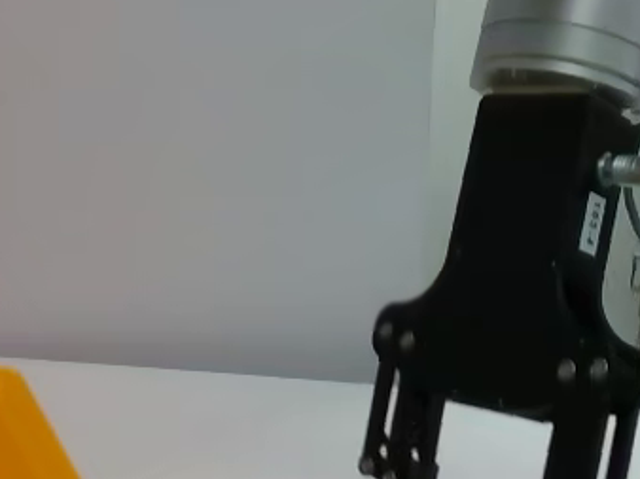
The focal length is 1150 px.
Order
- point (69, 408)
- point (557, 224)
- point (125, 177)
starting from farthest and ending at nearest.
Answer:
point (125, 177) > point (69, 408) > point (557, 224)

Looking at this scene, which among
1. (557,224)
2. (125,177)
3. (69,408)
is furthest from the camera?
(125,177)

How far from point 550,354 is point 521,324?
0.01m

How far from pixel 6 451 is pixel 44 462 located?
13mm

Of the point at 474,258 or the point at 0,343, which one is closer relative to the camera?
the point at 474,258

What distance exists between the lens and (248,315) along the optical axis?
31.73 inches

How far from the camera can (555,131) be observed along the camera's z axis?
336 millimetres

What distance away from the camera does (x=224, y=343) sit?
2.663 feet

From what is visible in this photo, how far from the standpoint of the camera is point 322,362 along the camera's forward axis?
0.81 m

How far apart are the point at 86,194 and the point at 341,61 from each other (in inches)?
7.66

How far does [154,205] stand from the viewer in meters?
0.79

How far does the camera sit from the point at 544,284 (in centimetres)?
32.9

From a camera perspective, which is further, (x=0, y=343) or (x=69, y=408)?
(x=0, y=343)

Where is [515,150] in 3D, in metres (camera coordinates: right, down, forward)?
(0.059, -0.027, 0.343)

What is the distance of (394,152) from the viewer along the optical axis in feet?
2.54

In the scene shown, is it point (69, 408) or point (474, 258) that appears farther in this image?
point (69, 408)

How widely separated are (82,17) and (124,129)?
7.7 cm

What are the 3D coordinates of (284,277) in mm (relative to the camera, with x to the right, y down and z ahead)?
(-24, 26, 798)

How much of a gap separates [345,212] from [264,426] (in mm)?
173

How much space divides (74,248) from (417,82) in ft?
0.85

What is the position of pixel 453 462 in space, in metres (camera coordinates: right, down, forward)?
(0.073, 0.122, 0.635)

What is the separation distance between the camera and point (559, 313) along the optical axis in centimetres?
32.5

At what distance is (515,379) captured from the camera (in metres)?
0.33
